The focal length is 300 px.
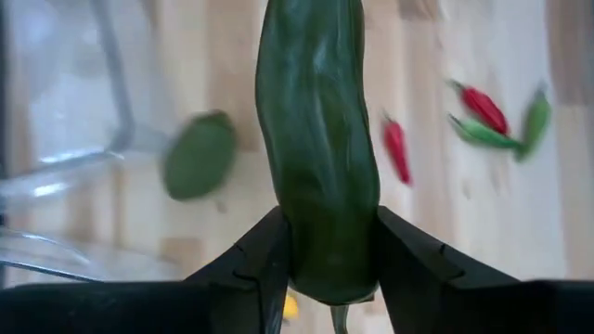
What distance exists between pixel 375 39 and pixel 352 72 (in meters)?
0.205

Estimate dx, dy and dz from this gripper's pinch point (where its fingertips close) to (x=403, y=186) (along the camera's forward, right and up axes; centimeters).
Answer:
(15.4, 7.8, 0.4)

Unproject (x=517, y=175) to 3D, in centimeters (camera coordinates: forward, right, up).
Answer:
(26.0, 18.7, -0.5)

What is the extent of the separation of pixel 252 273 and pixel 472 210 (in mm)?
255

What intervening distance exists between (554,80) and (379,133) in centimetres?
16.2

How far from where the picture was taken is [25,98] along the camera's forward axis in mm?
275

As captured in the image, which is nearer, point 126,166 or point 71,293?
point 71,293

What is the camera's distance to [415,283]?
70 mm

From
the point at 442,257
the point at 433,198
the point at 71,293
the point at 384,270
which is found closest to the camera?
the point at 71,293

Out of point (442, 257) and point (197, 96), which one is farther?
point (197, 96)

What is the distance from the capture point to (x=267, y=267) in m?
0.066

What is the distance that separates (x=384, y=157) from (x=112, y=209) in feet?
0.812

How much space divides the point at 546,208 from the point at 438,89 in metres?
0.138

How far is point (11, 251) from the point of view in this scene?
26.9 cm

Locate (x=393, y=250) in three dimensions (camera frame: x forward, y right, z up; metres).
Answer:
(0.081, 0.025, -0.022)

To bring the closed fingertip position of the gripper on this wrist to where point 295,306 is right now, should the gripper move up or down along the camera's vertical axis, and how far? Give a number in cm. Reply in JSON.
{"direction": "down", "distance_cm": 9.7}

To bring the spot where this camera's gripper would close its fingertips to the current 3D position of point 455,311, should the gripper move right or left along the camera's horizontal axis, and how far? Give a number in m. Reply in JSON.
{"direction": "right", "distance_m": 0.017}

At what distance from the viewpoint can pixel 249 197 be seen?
267 mm

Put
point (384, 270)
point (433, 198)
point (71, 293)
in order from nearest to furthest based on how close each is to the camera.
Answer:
point (71, 293), point (384, 270), point (433, 198)

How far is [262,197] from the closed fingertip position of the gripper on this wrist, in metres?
0.164

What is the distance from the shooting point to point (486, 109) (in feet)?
0.834

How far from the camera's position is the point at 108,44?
10.90 inches

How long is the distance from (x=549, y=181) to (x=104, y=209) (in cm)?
39.4

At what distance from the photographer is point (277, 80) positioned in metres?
0.092

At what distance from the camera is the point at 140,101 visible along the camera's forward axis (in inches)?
10.76

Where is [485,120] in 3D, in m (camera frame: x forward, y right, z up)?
(0.258, 0.159, 0.043)

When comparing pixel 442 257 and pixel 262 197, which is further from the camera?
pixel 262 197
